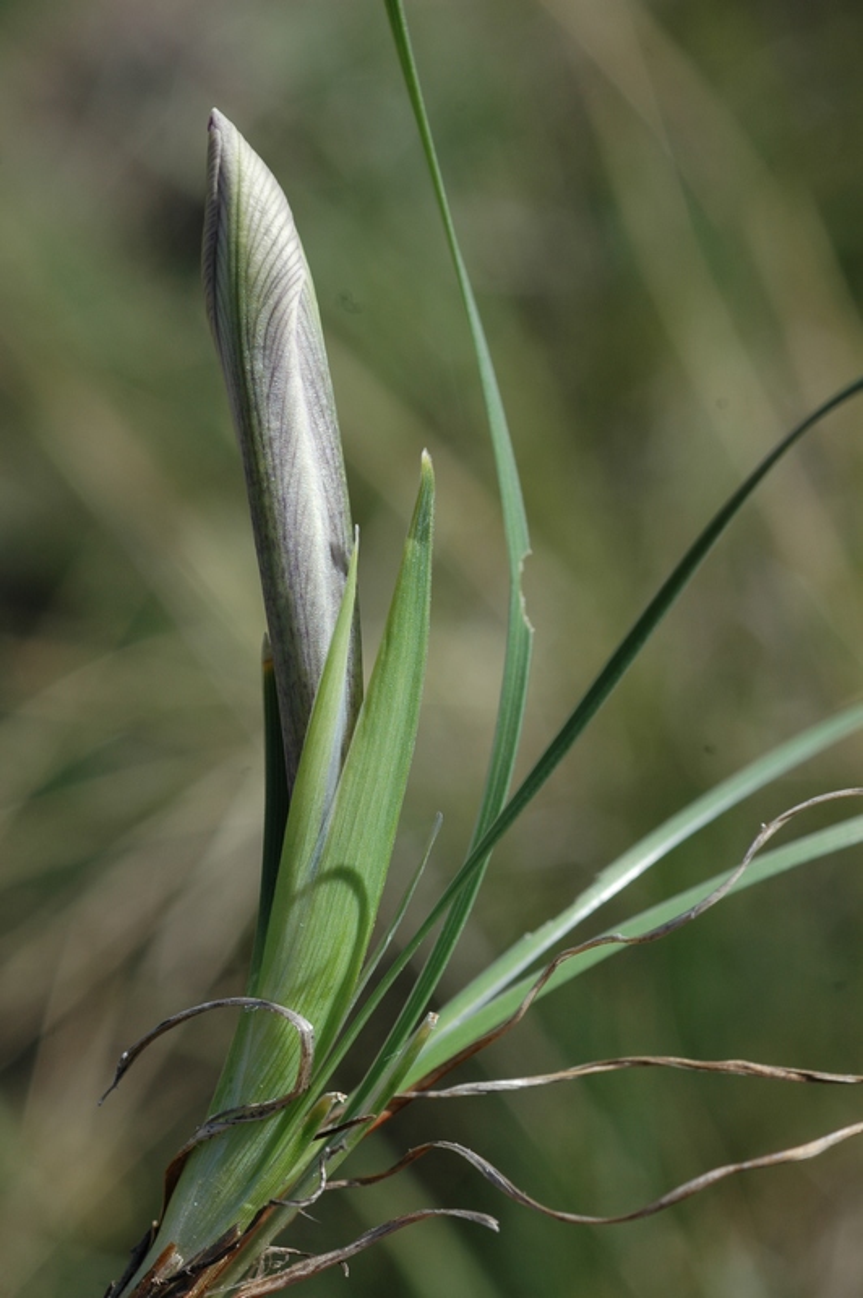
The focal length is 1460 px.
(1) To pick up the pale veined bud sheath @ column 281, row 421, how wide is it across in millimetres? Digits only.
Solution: 7
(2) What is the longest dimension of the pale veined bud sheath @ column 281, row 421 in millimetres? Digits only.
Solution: 46
